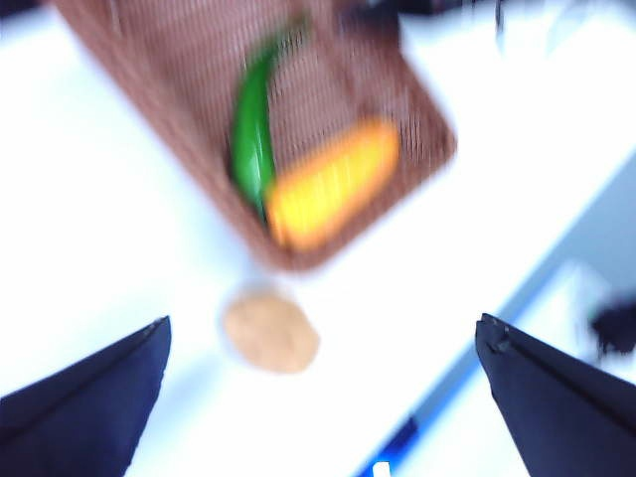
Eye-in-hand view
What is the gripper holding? Nothing
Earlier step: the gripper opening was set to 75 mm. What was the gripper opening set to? The gripper opening was set to 75 mm.
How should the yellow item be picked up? Grip across its narrow middle
Estimate the distance from the camera to the spot at column 254, row 129. I need it in centimetres. 36.3 cm.
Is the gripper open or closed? The gripper is open.
